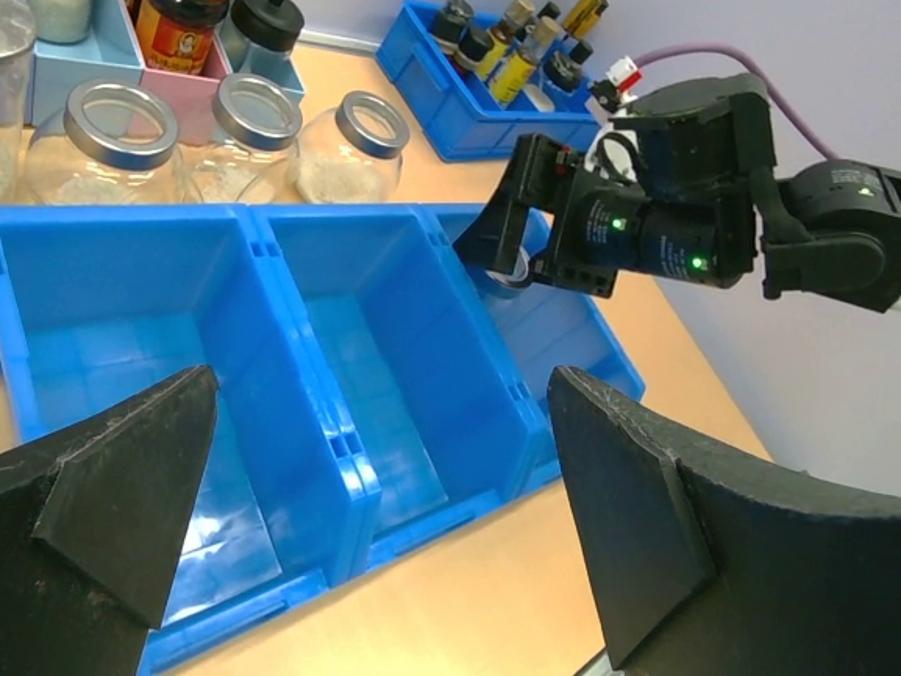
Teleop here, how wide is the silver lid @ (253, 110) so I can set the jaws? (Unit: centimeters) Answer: About 6.5 cm.
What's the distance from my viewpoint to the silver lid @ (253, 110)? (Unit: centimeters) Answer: About 46.1 cm.
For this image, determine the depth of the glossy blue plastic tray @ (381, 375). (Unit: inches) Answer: About 20.6 in.
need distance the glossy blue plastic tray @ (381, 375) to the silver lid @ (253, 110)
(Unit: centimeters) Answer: About 23.6 cm.
